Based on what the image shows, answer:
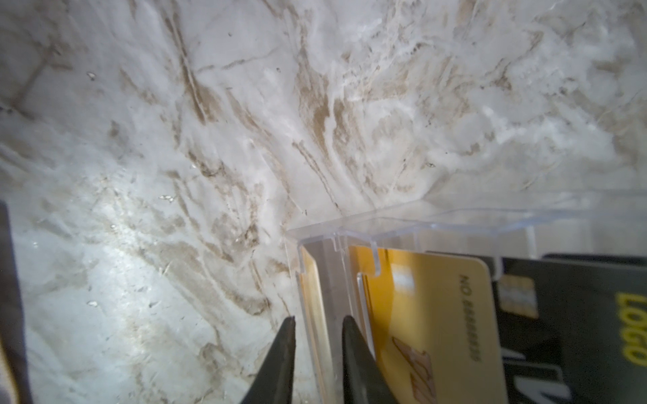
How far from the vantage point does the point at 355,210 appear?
130 mm

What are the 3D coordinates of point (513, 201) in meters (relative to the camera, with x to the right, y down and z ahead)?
(0.125, 0.000, 0.145)

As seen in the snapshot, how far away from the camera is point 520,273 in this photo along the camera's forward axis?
2.51 inches

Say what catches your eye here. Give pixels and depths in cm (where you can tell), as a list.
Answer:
- clear stand (420,223)
- credit cards (438,315): 7.3 cm

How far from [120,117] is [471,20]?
0.204m

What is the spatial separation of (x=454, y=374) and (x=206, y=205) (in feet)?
0.399

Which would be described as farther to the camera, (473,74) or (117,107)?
(473,74)

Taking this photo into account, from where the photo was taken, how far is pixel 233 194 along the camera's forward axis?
0.119 meters

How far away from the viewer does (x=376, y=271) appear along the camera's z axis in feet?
0.296

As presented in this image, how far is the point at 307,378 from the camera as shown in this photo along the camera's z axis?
0.416ft

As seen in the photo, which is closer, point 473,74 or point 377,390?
point 377,390

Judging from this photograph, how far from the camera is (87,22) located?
10.8 centimetres

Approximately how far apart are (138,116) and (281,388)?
0.127m

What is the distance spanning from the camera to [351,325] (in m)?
0.087

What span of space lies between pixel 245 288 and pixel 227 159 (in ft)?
0.211

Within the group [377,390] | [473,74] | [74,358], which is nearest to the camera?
[377,390]

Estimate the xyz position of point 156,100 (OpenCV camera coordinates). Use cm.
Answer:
(-8.1, -4.7, 11.3)

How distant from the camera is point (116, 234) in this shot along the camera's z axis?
0.366ft
